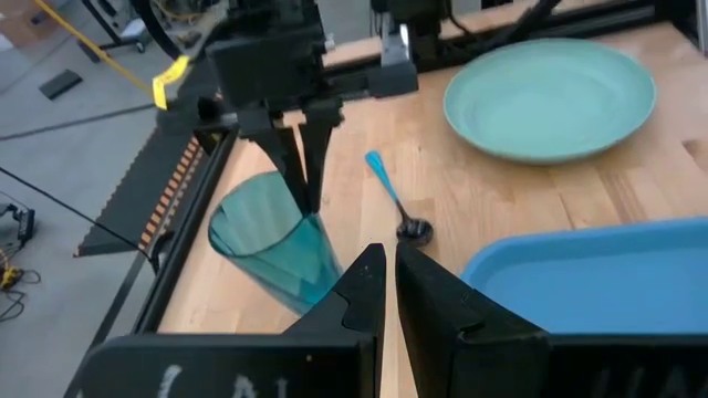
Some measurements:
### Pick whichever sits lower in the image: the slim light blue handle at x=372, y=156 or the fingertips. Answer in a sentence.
In the image, the fingertips appear lower than the slim light blue handle at x=372, y=156.

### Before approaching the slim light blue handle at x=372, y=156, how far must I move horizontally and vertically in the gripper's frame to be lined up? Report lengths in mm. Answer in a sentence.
It's 11mm to the right and 61mm down in the gripper's frame.

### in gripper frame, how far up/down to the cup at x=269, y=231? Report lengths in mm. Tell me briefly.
The gripper should go 76mm down.

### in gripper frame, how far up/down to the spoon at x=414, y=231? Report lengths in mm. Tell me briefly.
Shift 115mm down.

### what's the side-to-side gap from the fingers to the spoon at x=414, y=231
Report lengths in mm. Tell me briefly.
From here, 54mm to the right.

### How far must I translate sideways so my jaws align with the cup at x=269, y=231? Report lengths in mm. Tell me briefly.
About 87mm to the left.

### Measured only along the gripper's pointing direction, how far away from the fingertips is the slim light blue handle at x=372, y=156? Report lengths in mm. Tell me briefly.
Roughly 422mm ahead of the tips.

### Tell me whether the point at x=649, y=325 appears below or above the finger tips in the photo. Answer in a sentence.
In the photo, the point at x=649, y=325 is below the finger tips.

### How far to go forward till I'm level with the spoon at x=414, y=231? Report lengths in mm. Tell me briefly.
Something like 275mm.

